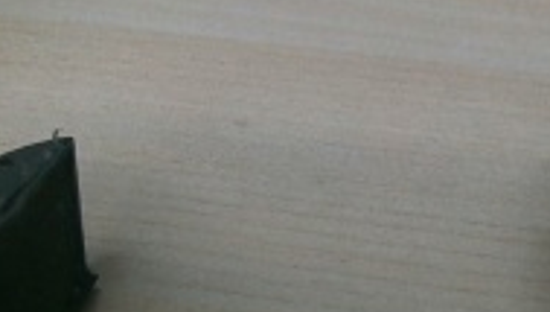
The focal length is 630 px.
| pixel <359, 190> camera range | 4.2 inches |
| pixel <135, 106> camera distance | 4.5 inches |
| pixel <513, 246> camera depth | 4.0 inches |
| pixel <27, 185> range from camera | 2.8 inches |
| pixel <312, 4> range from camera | 4.9 inches |
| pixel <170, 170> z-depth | 4.3 inches |
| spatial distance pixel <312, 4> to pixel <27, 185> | 2.9 inches |
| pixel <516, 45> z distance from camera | 4.7 inches |
